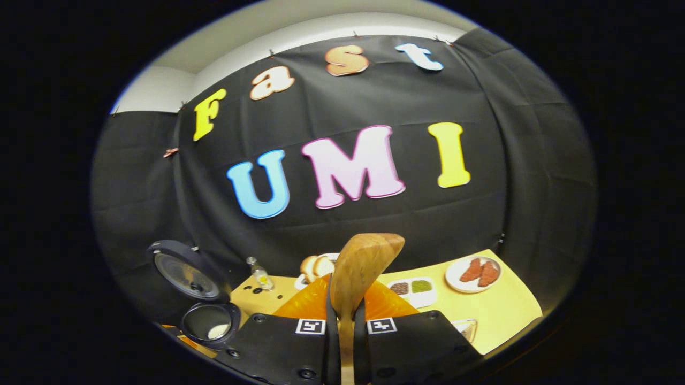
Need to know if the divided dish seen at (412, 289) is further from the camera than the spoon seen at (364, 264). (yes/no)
yes
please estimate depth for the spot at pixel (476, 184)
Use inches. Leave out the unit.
23.6
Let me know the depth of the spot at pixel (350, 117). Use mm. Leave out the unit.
614
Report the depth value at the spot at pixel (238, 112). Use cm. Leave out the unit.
62.1
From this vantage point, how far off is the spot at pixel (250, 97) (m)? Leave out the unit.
0.615
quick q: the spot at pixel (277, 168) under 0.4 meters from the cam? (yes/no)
no
